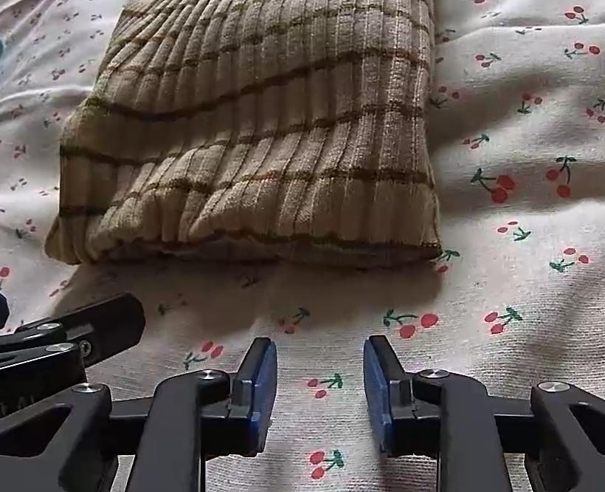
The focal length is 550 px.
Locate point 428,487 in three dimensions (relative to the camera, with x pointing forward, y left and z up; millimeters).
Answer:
(142, -35, -69)

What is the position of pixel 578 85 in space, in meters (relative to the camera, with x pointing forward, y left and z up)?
(0.222, -0.126, 0.073)

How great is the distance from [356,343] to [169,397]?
4.16 inches

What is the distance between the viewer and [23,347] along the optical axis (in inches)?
5.25

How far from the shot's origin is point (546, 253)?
17.9 centimetres

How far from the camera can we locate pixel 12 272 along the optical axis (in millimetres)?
278

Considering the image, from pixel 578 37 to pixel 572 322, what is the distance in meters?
0.161

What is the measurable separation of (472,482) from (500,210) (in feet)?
0.535

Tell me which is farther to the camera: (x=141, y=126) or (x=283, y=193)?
(x=141, y=126)

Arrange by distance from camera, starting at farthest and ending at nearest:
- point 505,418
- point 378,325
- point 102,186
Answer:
point 102,186 > point 378,325 > point 505,418

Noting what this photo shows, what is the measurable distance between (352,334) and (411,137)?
75mm

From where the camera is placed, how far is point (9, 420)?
3.05 inches

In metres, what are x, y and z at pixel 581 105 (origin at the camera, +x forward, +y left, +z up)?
(0.218, -0.125, 0.062)

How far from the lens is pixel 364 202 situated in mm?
198

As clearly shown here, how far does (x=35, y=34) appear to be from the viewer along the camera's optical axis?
45.0 centimetres

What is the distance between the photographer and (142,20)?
0.932 ft

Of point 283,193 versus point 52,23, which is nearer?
point 283,193

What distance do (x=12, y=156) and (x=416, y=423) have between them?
0.362 meters

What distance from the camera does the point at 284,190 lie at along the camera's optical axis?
0.208 m

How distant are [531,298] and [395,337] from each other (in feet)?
0.155

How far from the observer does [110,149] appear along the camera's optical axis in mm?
249

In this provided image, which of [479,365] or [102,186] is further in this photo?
[102,186]

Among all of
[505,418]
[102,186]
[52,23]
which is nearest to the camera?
[505,418]
